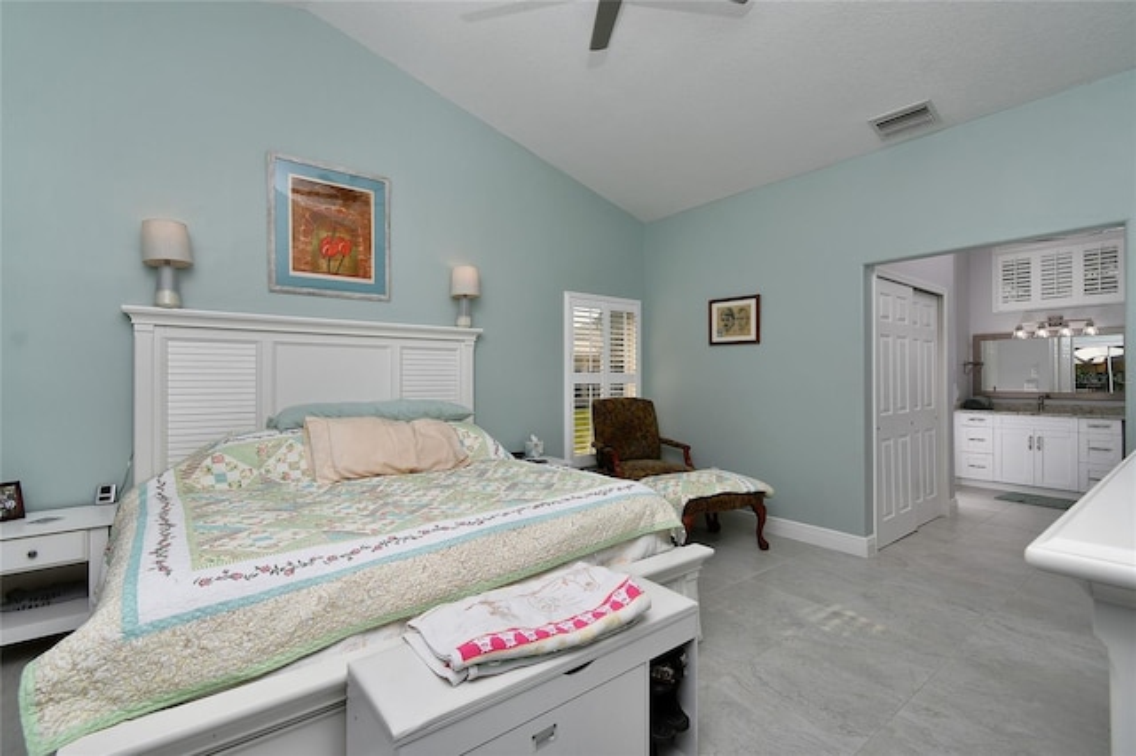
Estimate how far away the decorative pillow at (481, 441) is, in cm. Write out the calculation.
Endpoints: (449, 423), (512, 457)
Real span ≈ 43.7 cm
Span in the image = √((512 − 449)² + (457 − 423)²) = 72 px
Focal length ≈ 500 px
Depth = focal length × real span / span in the image = 500 × 43.7 / 72 = 303.5 cm
